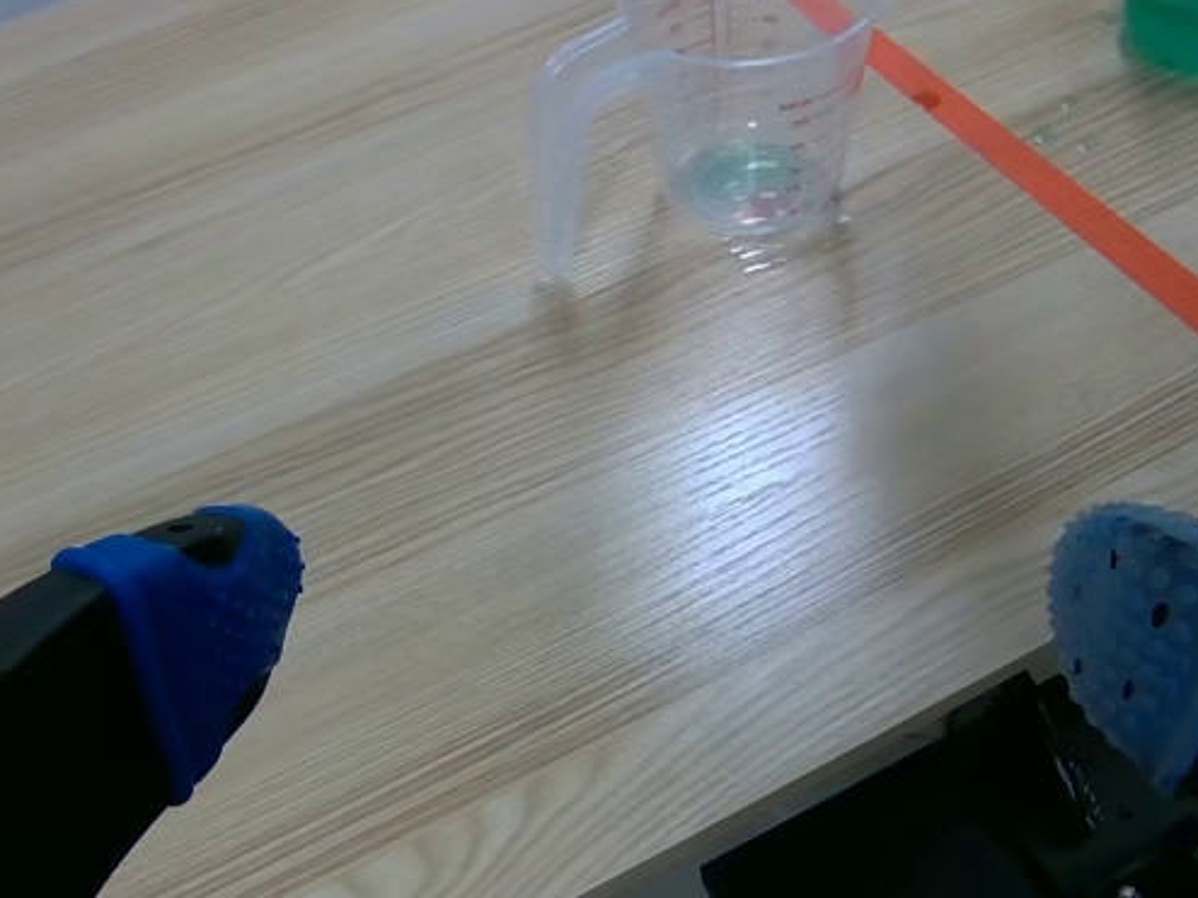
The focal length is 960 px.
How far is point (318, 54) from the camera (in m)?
0.493
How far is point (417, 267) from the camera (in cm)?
39.5
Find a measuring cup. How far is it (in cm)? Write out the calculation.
Location: (746, 85)
Edges: (535, 101), (854, 95)
Apparent size = sqrt((854 - 535)^2 + (101 - 95)^2) = 319 px
True size ≈ 11.1 cm
Distance = focal length * true size / apparent size = 960 * 11.1 / 319 = 33.4 cm
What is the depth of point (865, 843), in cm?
46.7
